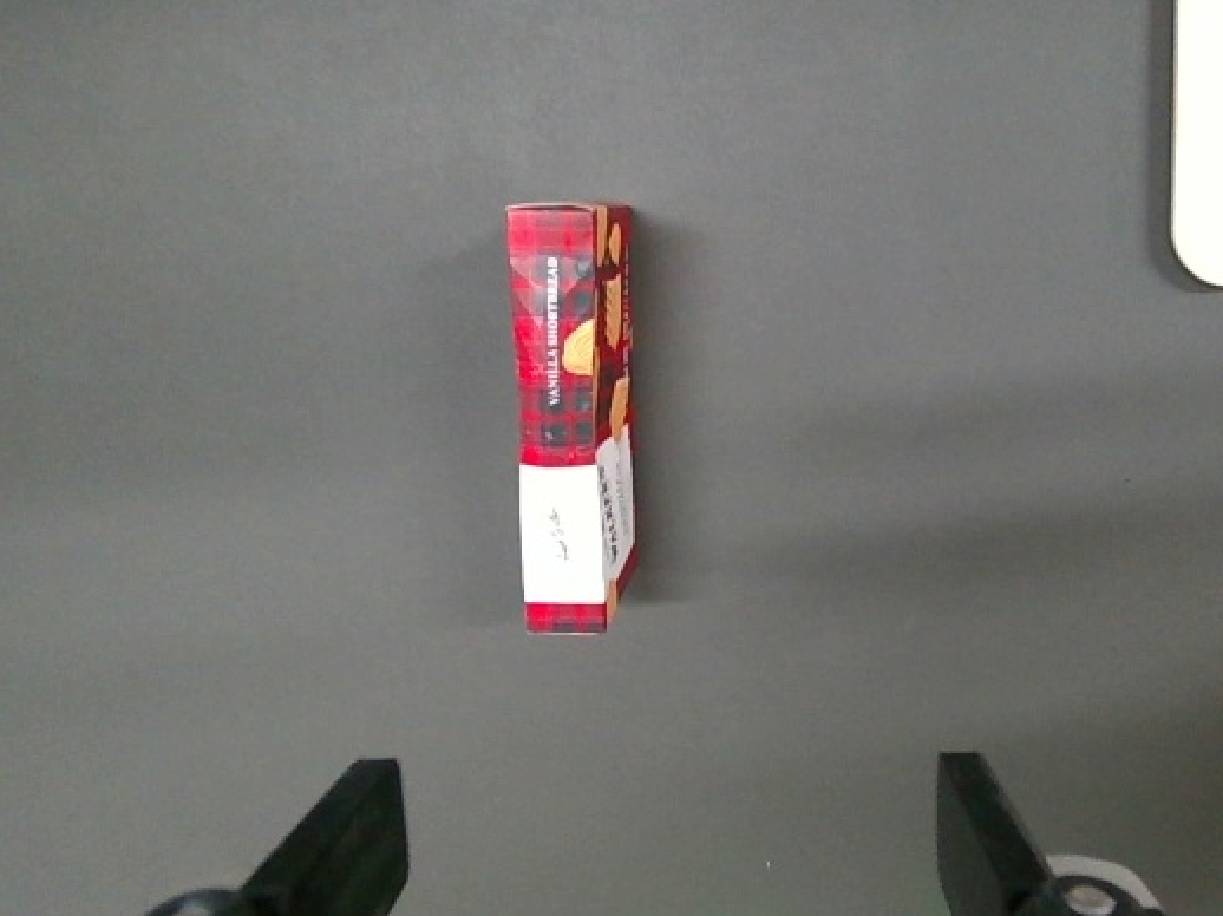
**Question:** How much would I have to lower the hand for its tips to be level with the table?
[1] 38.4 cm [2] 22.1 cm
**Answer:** 1

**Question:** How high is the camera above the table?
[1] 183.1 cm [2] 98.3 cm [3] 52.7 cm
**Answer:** 3

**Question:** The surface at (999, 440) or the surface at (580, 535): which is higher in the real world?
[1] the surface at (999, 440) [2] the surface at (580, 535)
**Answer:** 2

